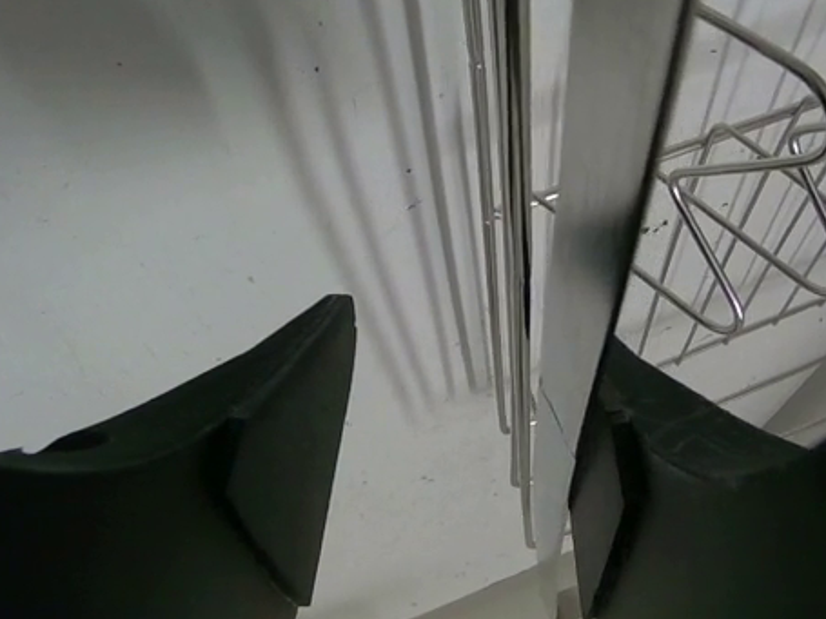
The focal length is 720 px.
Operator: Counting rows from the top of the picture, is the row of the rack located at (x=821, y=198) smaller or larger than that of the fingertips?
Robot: Smaller
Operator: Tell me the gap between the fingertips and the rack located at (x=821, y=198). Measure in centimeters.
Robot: Around 25.5 centimeters
